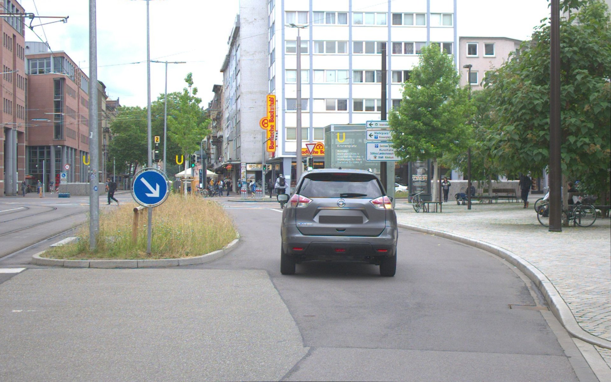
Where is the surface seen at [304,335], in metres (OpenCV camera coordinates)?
(0.01, 1.40, 10.36)

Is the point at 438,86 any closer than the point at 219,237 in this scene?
No

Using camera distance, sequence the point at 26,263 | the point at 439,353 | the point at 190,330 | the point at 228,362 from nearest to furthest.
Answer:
the point at 228,362 → the point at 439,353 → the point at 190,330 → the point at 26,263

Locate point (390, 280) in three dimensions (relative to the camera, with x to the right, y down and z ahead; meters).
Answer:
(1.34, 1.41, 16.70)

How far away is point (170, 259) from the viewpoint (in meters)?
18.5

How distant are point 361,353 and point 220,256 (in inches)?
423

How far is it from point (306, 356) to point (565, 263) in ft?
35.3

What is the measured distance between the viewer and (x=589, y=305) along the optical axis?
506 inches

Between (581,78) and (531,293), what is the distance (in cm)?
1884

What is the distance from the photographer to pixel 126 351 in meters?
9.40

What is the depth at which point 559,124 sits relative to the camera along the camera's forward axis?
31.4 metres

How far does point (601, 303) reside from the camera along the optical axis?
12984mm

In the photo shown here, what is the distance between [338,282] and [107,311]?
479 cm

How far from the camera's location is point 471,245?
2587cm

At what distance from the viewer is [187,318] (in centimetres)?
1154

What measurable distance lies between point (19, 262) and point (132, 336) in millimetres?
9557

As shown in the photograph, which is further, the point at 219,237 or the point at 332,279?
the point at 219,237

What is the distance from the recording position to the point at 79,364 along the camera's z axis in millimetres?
8700

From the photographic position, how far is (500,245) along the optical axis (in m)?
24.0

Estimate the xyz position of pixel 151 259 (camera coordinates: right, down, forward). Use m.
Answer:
(-2.58, 1.23, 18.58)

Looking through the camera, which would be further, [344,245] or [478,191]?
[478,191]

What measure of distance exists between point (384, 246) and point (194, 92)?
42.0 metres

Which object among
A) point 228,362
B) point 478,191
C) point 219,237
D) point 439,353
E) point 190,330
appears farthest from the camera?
point 478,191
